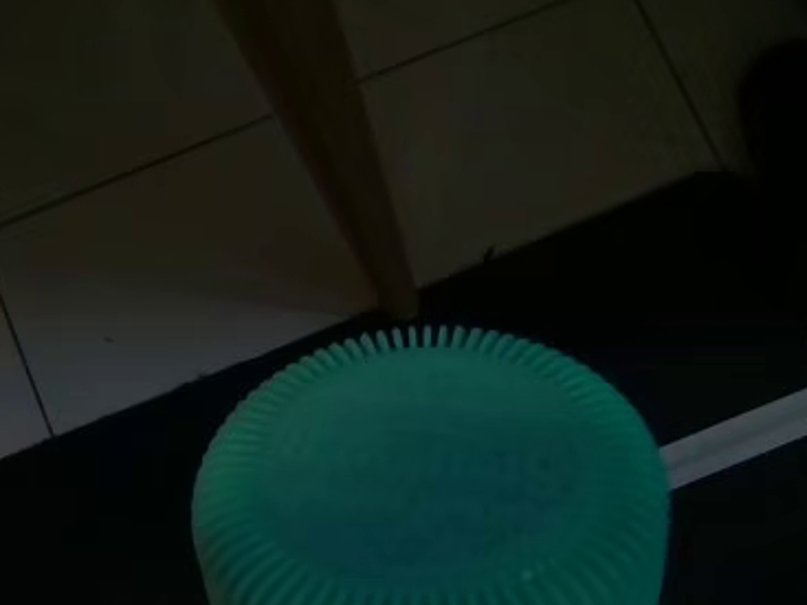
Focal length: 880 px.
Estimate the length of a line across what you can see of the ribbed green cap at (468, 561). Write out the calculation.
True span ≈ 3.7 cm
Edge pixels: (199, 561), (662, 561)
Apparent span = 662 - 199 = 463 px
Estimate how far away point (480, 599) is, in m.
0.061
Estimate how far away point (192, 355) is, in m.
0.646
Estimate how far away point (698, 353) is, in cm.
62.6
